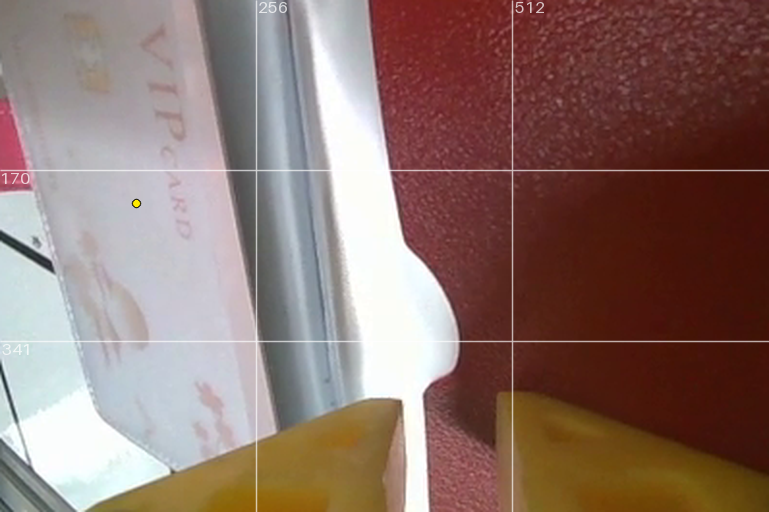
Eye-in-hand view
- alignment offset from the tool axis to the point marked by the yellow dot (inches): left: 1.9 / up: 0.5
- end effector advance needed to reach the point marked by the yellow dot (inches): 1.3
